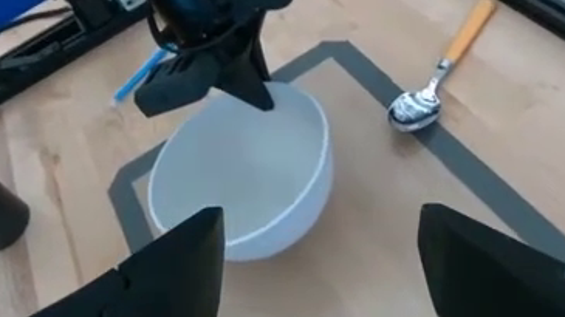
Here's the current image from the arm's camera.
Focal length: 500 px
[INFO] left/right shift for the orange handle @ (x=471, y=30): Right 0.184 m
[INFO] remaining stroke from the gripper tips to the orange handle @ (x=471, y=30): 0.402 m
